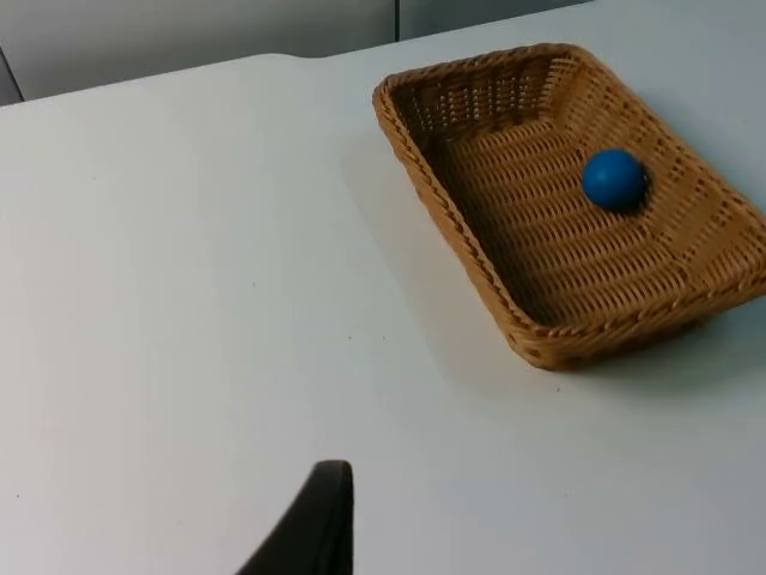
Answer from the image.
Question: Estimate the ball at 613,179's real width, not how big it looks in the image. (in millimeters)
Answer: 51 mm

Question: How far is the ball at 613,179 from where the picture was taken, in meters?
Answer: 0.564 m

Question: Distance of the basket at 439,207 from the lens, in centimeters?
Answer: 50.3 cm

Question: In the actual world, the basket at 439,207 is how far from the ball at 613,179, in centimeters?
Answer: 15.2 cm

